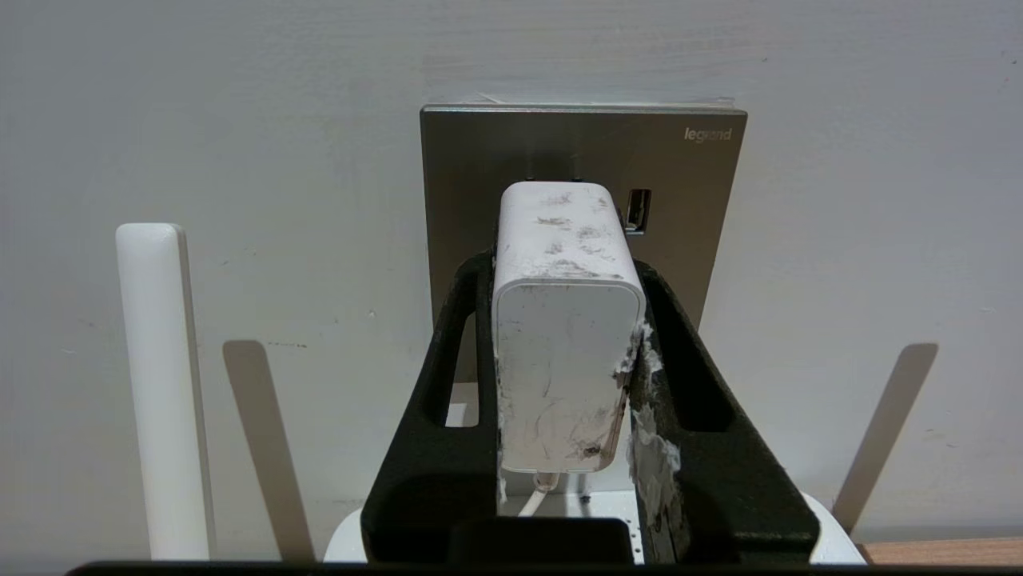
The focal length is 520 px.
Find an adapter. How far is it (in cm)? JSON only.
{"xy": [568, 359], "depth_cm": 9.1}
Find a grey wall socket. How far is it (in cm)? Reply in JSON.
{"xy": [694, 184], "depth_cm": 13.5}
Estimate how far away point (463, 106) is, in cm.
12.8
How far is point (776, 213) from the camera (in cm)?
15.1
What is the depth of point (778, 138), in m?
0.140
